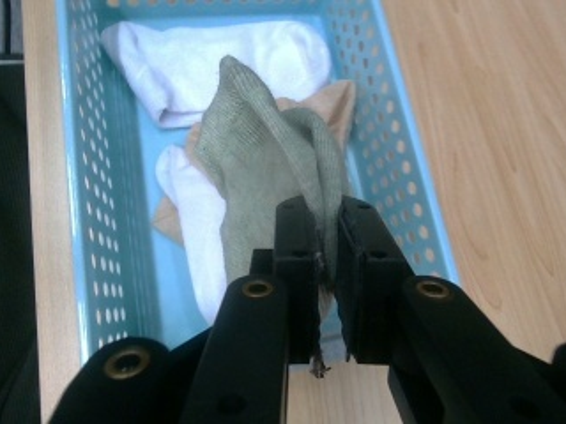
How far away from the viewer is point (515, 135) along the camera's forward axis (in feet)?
1.217

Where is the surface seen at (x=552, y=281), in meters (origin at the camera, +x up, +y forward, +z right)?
(-0.062, 0.338, 0.239)

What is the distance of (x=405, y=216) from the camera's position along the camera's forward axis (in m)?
0.267

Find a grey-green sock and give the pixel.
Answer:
(262, 151)

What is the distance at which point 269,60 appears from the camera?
0.329 meters

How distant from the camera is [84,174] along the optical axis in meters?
0.216

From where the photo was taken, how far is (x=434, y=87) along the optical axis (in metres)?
0.366

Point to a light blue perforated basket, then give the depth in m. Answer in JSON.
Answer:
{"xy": [87, 221], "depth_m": 0.210}

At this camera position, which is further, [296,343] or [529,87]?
[529,87]

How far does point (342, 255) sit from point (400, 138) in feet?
0.617

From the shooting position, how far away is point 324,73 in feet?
1.086

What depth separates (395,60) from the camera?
260 mm

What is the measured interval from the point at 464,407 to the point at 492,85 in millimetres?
411

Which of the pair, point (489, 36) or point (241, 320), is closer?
point (241, 320)

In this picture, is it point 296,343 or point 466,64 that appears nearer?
point 296,343

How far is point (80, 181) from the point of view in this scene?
0.688 ft

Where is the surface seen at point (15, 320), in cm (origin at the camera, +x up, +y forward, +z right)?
(-8.0, 28.0, -19.6)

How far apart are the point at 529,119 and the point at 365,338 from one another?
15.56 inches

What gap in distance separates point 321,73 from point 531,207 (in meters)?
0.229
